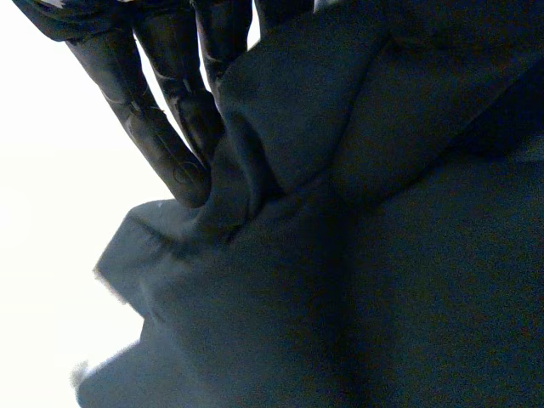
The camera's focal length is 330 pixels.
How far away from the viewer does the spot at 92,120 sit? [cm] A rough figure will do.
Approximately 54 cm
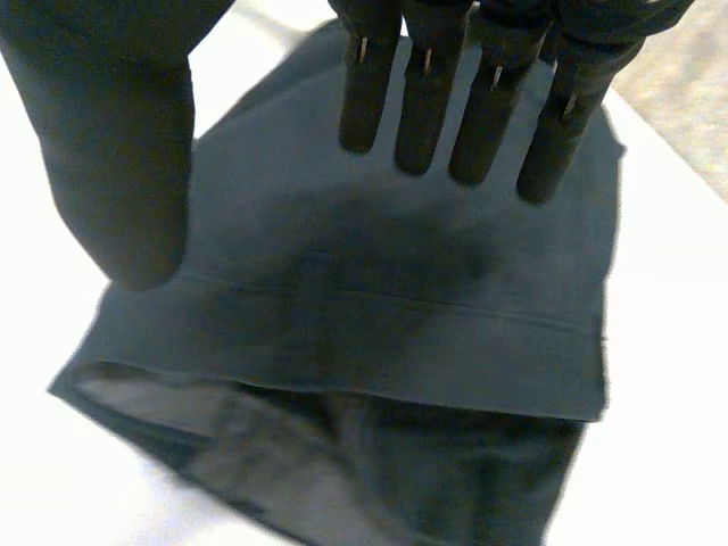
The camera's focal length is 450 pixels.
How far away from the viewer does the spot at 692,38 sit? [cm] A rough figure will do.
Approximately 59 cm
